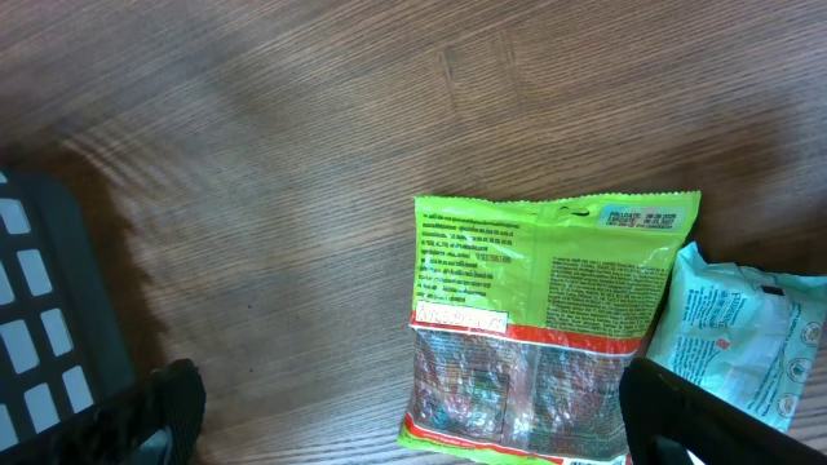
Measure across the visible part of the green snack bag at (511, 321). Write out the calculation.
Real size ~ 12.2 cm
Edges: (411, 314), (643, 331)
Size in pixels = sqrt((643 - 411)**2 + (331 - 314)**2) = 233 px
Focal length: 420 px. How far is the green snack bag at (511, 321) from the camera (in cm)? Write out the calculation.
Distance from the camera = focal length * real size / size in pixels = 420 * 12.2 / 233 = 22.0 cm
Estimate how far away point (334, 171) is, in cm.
25.9
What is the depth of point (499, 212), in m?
0.222
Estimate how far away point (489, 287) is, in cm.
22.5
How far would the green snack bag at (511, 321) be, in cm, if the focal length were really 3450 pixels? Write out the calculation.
Distance from the camera = focal length * real size / size in pixels = 3450 * 12.2 / 233 = 180.6 cm
